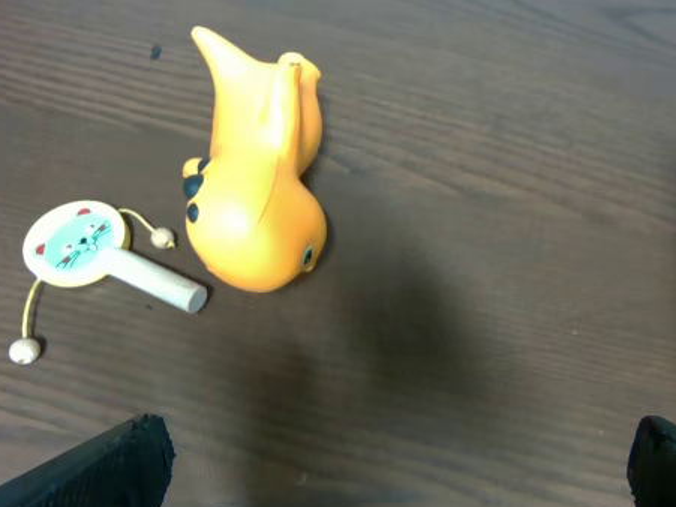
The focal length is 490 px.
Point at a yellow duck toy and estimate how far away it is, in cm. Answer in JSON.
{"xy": [255, 213], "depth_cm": 21.7}
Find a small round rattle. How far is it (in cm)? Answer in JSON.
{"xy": [78, 239], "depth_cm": 25.7}
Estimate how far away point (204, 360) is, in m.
0.245
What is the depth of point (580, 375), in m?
0.271
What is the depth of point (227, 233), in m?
0.216
